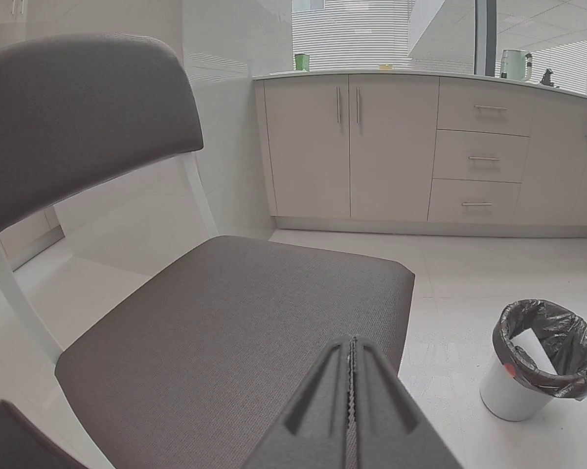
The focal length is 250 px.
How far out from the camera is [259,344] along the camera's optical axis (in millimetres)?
252

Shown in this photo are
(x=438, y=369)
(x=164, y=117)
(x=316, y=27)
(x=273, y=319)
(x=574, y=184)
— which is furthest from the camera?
(x=316, y=27)

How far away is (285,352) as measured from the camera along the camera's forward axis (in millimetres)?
239

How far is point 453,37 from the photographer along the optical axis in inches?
38.68

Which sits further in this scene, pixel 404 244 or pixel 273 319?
pixel 404 244

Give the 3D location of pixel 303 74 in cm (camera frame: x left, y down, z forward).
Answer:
(-1.9, -66.0, 93.7)

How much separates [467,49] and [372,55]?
1.888 feet

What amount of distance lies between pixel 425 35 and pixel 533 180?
3.329 feet

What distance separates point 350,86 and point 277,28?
59.2cm

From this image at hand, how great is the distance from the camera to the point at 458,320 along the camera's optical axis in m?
0.715

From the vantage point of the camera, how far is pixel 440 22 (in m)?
0.969

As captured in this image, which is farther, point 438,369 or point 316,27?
point 316,27

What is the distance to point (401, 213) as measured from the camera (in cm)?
111.3

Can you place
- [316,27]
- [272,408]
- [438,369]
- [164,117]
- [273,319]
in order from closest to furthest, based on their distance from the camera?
[272,408], [273,319], [164,117], [438,369], [316,27]

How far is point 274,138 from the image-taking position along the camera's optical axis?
111.3 centimetres

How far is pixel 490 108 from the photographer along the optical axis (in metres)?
0.748

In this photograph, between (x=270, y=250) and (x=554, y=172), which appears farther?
(x=554, y=172)

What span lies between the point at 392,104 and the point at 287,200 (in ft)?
2.182

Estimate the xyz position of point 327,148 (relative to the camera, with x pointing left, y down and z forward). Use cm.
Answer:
(-14.0, -37.8, 106.4)

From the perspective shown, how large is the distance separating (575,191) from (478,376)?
108.5 cm

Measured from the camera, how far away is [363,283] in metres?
0.313

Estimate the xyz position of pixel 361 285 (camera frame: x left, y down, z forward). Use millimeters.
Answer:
(-84, 65, 310)

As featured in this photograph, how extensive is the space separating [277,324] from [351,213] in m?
0.987
